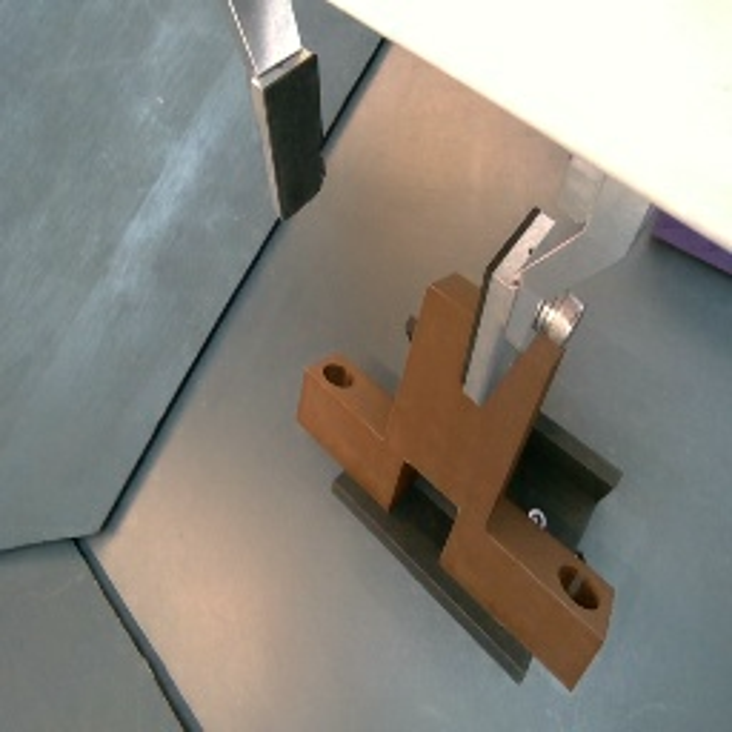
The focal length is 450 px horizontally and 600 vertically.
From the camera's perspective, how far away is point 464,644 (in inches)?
9.76

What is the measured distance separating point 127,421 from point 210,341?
74mm

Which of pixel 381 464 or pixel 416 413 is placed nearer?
pixel 416 413

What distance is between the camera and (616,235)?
0.09m

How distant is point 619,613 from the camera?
23.1 cm

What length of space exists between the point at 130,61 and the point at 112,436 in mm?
201

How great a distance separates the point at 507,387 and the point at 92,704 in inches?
11.17

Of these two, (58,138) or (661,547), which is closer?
(661,547)

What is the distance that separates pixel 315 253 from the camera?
1.118 ft

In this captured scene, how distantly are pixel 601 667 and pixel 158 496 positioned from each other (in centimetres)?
29.5

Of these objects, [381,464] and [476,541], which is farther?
[381,464]

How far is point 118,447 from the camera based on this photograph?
1.075 feet

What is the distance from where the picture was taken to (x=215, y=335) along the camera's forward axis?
0.35m

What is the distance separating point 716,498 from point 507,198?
178 millimetres

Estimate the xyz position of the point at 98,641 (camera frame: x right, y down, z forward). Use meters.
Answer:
(-0.173, 0.138, 0.295)

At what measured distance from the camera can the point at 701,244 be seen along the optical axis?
0.813ft

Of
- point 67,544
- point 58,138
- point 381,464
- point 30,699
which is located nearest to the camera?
point 381,464

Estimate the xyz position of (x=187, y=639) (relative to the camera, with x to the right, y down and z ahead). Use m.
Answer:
(-0.114, 0.137, 0.296)

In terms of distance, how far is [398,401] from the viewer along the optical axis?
0.748 ft

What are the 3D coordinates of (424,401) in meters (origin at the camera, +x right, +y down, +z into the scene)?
(0.033, 0.013, 0.219)

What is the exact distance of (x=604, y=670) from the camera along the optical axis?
0.23 meters

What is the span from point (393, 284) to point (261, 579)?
0.17 m

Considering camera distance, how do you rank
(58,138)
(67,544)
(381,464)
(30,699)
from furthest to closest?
(67,544) > (58,138) > (30,699) > (381,464)
